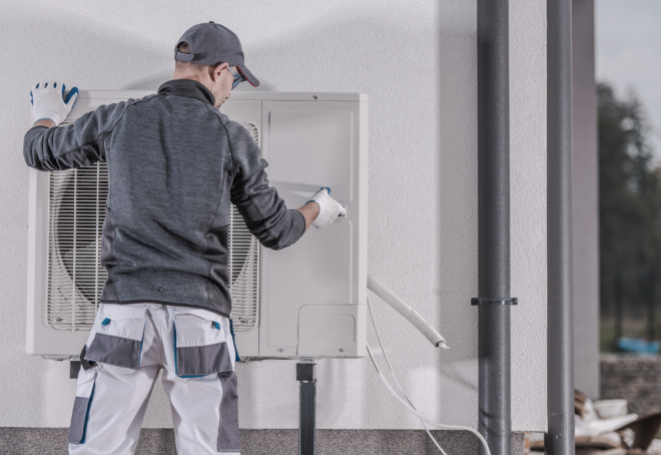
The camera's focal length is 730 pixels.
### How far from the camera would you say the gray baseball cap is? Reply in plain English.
It's about 6.5 ft away.

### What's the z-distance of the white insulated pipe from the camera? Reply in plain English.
Depth: 7.8 ft.

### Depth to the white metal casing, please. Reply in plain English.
It's 7.3 ft away.

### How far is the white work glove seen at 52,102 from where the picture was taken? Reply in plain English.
Approximately 7.2 ft.

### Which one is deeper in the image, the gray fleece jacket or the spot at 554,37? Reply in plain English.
The spot at 554,37, by depth.

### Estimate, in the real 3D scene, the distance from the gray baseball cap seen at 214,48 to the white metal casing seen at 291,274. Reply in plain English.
My estimate is 2.3 ft.

